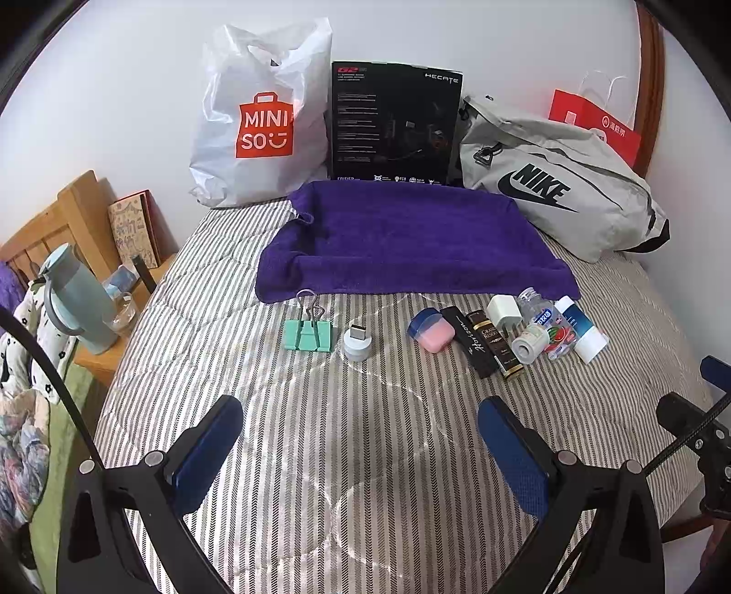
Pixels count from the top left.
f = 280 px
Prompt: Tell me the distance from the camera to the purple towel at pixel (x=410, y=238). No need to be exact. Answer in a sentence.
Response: Relative to the camera, the purple towel at pixel (x=410, y=238) sits at a depth of 0.35 metres.

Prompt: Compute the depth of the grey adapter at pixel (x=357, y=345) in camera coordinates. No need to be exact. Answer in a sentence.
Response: The z-distance from the camera to the grey adapter at pixel (x=357, y=345) is 0.23 metres.

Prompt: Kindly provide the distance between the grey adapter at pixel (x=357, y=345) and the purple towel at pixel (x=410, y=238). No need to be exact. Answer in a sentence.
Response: distance from the grey adapter at pixel (x=357, y=345) to the purple towel at pixel (x=410, y=238) is roughly 0.19 metres

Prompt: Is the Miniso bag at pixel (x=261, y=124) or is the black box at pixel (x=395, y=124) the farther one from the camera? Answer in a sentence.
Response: For the Miniso bag at pixel (x=261, y=124) versus the black box at pixel (x=395, y=124), the deeper object is the black box.

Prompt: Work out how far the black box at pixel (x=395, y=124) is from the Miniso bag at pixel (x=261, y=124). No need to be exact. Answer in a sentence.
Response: distance from the black box at pixel (x=395, y=124) to the Miniso bag at pixel (x=261, y=124) is roughly 0.21 metres

